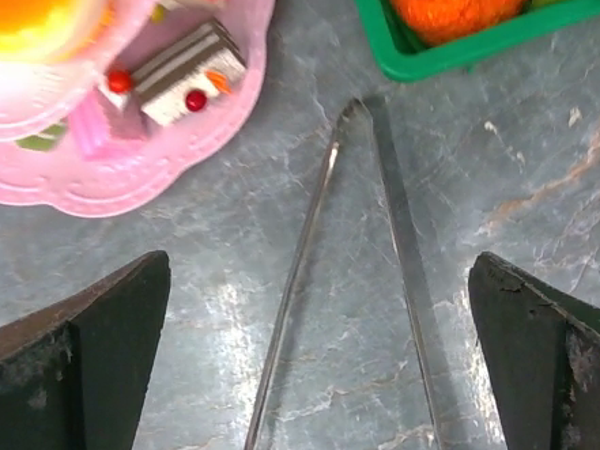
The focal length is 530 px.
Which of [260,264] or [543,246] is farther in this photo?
[260,264]

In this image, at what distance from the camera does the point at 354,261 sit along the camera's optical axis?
32.4 cm

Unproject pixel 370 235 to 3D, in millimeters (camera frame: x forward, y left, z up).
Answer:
(322, -43, -6)

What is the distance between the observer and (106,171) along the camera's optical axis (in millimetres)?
346

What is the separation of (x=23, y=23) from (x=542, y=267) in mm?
287

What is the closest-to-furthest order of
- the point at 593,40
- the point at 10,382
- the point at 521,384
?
the point at 10,382 → the point at 521,384 → the point at 593,40

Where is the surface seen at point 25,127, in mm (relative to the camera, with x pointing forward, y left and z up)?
(237, 121, 43)

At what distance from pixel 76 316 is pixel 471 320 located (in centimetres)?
25.6

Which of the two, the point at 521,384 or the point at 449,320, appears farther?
the point at 449,320

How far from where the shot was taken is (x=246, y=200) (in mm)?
337

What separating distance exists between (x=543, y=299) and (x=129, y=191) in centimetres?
27.8

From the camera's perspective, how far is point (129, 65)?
0.333 m

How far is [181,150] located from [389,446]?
0.220 m

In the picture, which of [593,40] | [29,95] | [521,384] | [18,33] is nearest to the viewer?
[521,384]

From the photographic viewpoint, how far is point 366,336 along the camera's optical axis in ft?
1.061

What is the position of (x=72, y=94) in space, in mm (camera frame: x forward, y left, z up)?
(234, 99, 57)

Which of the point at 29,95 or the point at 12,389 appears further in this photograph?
the point at 29,95

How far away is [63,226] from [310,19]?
21.2cm

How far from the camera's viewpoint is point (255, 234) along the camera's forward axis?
0.336 meters

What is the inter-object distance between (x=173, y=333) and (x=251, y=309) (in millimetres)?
54

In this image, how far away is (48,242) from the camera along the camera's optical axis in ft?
1.197

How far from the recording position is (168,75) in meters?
0.310

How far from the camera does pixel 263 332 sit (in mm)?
336
